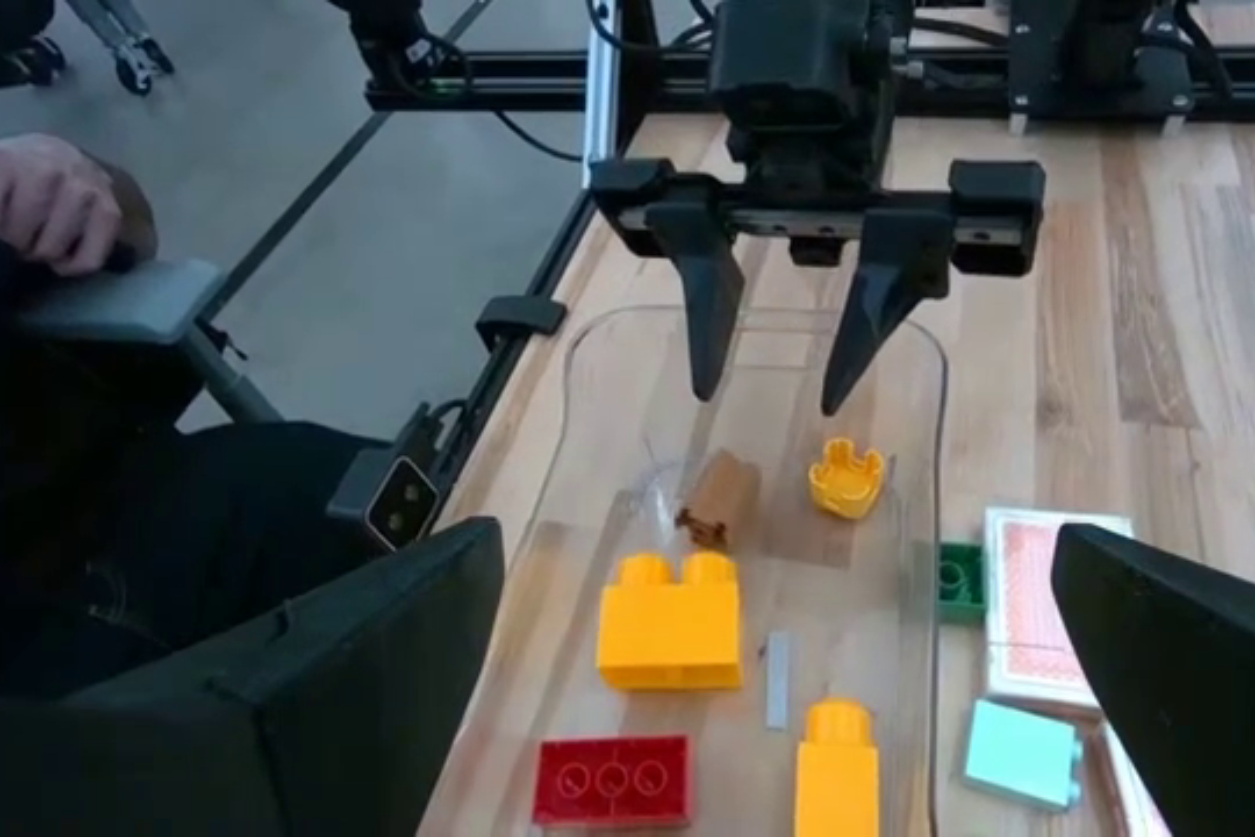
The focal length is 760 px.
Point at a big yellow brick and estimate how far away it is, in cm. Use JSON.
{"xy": [668, 624], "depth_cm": 33.7}
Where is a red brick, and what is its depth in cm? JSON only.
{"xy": [612, 780], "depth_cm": 30.9}
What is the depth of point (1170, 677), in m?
0.084
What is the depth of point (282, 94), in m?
2.633
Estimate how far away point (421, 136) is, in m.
2.318
